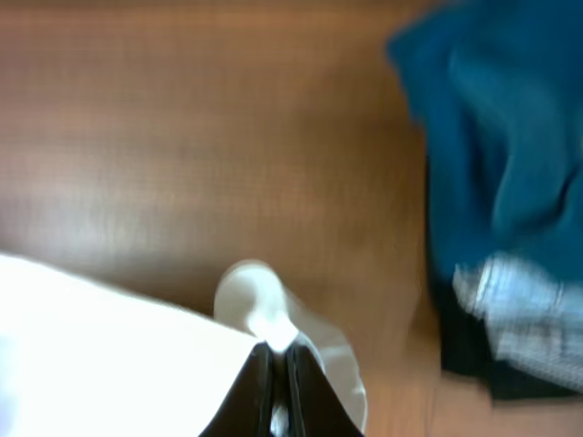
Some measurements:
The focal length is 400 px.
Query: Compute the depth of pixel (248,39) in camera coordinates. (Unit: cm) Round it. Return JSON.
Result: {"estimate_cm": 33}
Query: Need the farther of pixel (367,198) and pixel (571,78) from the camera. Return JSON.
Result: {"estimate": "pixel (367,198)"}
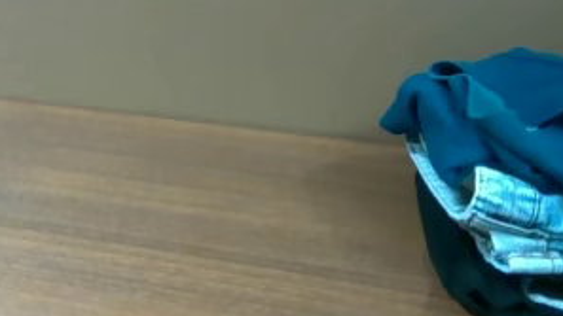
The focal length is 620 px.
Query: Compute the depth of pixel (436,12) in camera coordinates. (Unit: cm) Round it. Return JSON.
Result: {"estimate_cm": 56}
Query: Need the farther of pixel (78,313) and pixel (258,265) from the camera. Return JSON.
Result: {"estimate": "pixel (258,265)"}
